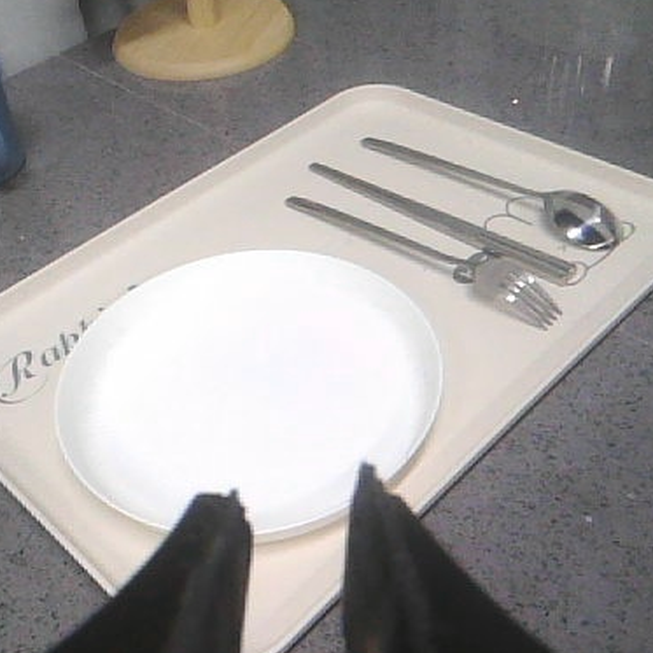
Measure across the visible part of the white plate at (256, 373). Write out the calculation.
True span ≈ 18.4 cm
Edge pixels: (56, 395), (438, 395)
Span in pixels = 438 − 56 = 382 px
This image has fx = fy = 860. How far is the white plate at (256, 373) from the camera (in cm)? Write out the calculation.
Distance = focal length × true span / span in pixels = 860 × 18.4 / 382 = 41.4 cm
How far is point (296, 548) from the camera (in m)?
0.361
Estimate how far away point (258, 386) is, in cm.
42.6
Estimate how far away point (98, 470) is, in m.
0.394
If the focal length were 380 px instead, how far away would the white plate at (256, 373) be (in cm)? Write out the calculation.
Distance = focal length × true span / span in pixels = 380 × 18.4 / 382 = 18.3 cm
